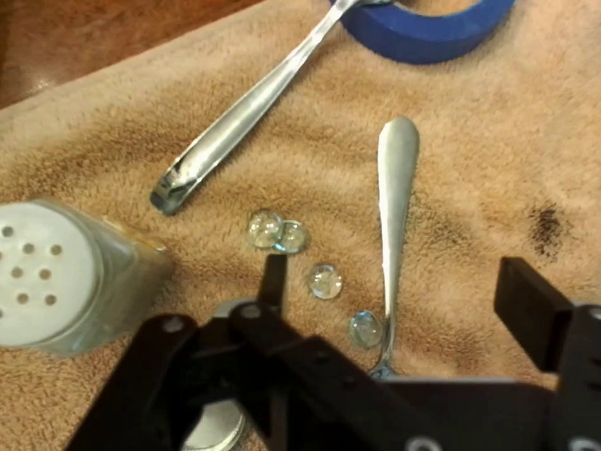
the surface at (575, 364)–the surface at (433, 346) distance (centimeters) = 16
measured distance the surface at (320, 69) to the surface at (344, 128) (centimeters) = 4
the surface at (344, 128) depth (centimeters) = 25
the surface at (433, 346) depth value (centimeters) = 24
